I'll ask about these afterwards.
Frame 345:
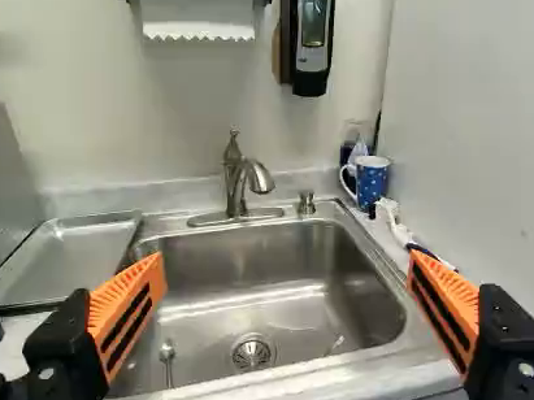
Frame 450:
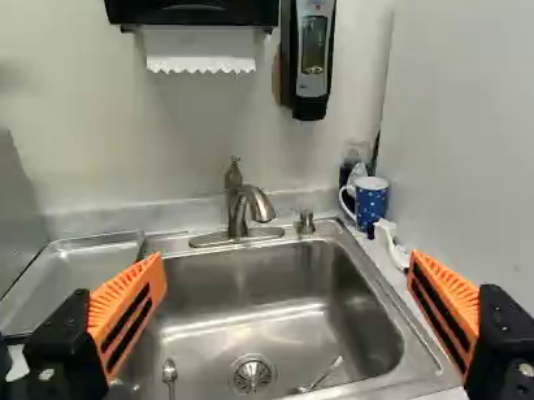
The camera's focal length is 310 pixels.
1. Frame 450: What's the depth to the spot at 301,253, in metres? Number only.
0.811
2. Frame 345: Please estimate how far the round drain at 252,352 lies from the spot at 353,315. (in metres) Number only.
0.239
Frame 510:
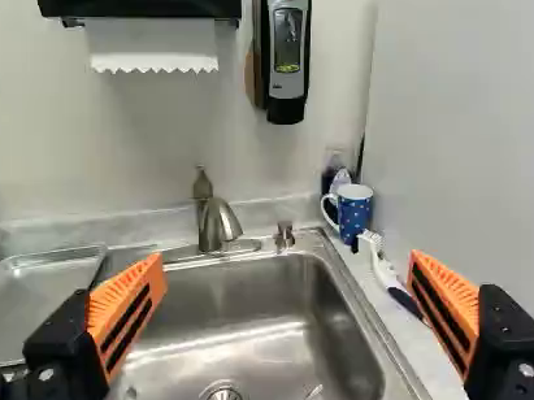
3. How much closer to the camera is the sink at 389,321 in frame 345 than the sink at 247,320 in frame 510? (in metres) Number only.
0.216
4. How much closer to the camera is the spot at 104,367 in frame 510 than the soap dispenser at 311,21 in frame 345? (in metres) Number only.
0.516
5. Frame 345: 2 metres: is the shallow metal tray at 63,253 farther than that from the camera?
no
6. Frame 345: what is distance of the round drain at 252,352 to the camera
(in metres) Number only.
0.687
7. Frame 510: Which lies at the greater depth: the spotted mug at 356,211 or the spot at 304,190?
spot at 304,190
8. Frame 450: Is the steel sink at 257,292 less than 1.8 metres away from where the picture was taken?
yes
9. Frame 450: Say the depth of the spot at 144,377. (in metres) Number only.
0.684
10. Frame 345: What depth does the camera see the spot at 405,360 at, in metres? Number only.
0.439
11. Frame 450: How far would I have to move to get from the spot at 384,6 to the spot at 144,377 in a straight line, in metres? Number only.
1.011
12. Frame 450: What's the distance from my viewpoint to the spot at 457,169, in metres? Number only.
0.546
